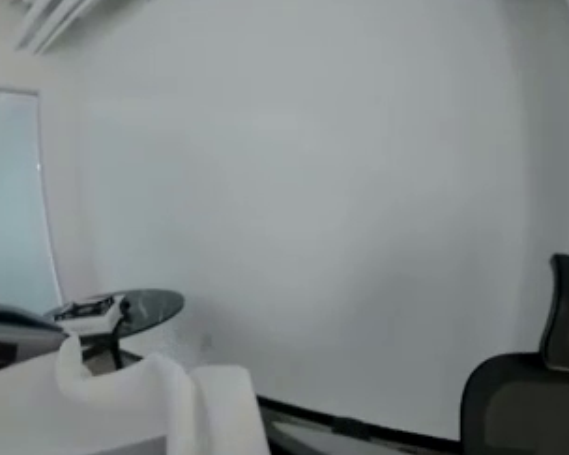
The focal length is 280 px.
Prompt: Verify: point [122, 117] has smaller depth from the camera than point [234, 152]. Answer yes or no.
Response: No.

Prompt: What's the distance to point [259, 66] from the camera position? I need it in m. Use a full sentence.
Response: The distance from the camera to point [259, 66] is 1.29 metres.

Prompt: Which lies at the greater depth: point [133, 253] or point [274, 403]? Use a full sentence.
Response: Measured from the camera, the farther of point [133, 253] and point [274, 403] is point [133, 253].

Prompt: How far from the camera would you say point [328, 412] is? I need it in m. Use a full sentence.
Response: Measured from the camera, point [328, 412] is 1.27 metres away.

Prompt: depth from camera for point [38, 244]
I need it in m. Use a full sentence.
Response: Point [38, 244] appears at a camera distance of 1.76 metres.

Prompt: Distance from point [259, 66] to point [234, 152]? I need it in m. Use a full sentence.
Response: The Euclidean distance from point [234, 152] to point [259, 66] measures 0.43 metres.

